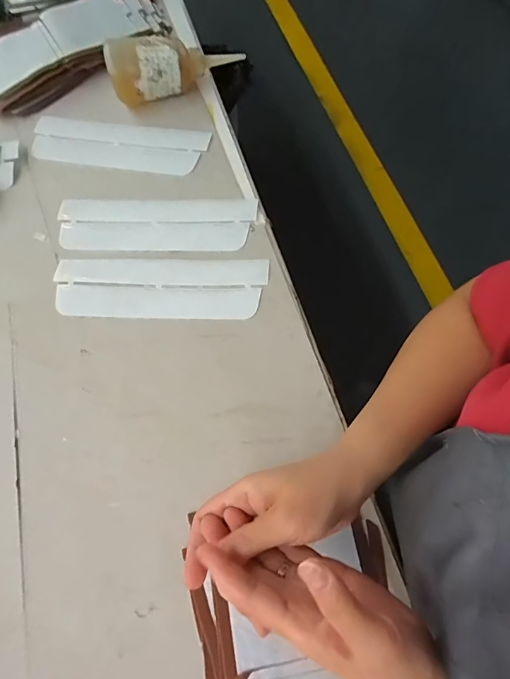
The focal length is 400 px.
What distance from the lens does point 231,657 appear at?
28.6 cm

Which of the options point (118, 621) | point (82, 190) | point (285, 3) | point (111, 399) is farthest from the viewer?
point (285, 3)

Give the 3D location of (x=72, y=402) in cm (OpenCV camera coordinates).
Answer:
(-17.7, 6.3, 39.2)

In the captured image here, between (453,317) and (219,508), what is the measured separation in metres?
0.24

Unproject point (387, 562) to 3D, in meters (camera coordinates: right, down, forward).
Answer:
(0.105, 0.178, 0.301)

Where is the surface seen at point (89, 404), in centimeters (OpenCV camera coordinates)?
(-16.0, 6.5, 39.0)

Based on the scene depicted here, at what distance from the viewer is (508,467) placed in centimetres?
18.8

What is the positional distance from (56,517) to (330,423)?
0.845ft

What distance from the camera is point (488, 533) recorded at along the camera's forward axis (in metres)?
0.19

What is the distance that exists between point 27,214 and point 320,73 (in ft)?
5.90

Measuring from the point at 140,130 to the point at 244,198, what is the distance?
7.08 inches

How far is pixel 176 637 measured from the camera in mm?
304

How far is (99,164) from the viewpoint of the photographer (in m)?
0.52

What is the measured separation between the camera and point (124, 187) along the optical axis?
1.656 feet

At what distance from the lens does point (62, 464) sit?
36.7 cm

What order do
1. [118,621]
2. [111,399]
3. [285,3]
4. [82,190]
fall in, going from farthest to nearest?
[285,3] → [82,190] → [111,399] → [118,621]

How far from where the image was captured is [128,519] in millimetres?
347

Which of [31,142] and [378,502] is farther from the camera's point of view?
[31,142]

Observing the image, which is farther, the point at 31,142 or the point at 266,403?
the point at 31,142

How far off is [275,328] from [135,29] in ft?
1.61

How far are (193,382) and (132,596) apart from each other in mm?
187

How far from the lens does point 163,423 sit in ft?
1.24

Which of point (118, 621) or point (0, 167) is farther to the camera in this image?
point (0, 167)
